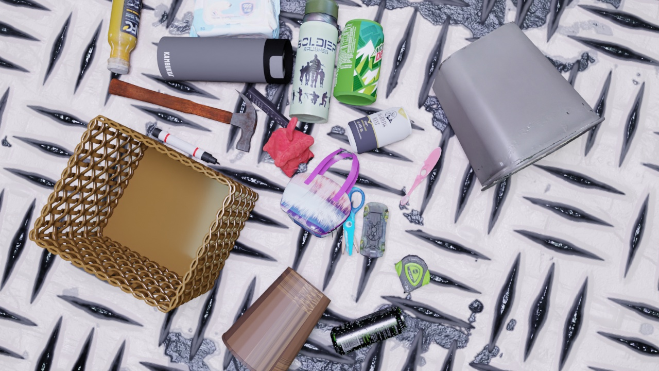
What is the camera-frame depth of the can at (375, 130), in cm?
89.7
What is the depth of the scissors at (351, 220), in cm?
89.7
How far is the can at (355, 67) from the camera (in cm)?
89.8
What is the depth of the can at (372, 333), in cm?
87.4
